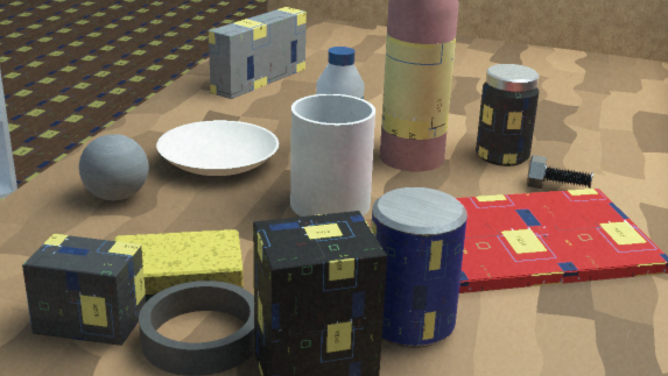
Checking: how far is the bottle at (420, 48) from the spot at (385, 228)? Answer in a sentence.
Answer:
They're about 325 millimeters apart.
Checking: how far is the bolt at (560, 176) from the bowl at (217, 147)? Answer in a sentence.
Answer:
They're about 391 millimeters apart.
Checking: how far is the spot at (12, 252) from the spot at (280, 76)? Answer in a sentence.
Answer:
They're about 528 millimeters apart.
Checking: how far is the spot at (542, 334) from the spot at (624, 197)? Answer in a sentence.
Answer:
They're about 296 millimeters apart.
